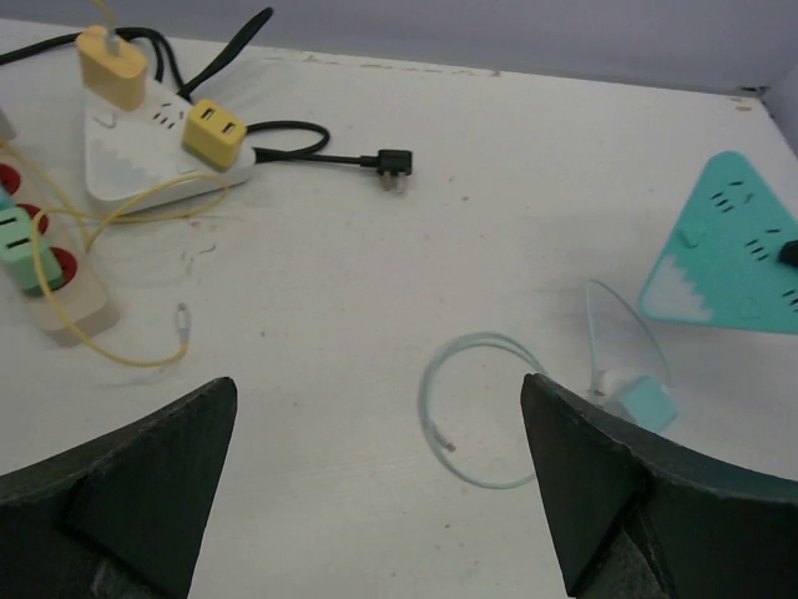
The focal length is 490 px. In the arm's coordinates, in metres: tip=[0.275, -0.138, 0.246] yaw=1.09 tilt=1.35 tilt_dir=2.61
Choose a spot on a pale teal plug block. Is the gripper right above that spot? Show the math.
Pale teal plug block: pixel (15, 221)
Spot straight below the gripper: (319, 489)
Offset right in the picture ≈ -0.210 m
Offset up in the picture ≈ 0.144 m
Picture right, in the arm's axes = (cos(yaw), sin(yaw)) = (cos(1.09), sin(1.09)) = (0.462, 0.887)
Picture up, in the arm's axes = (-sin(yaw), cos(yaw)) = (-0.887, 0.462)
Move = offset right · picture right + offset up · picture up = -0.210 · (0.462, 0.887) + 0.144 · (-0.887, 0.462) = (-0.225, -0.120) m
Goal = tip + move = (0.275, -0.138) + (-0.225, -0.120) = (0.050, -0.258) m
Length of the move = √((-0.225)² + (-0.120)²) = 0.255 m
Lined up (within 0.02 m)? 0.255 ≥ 0.02, so no
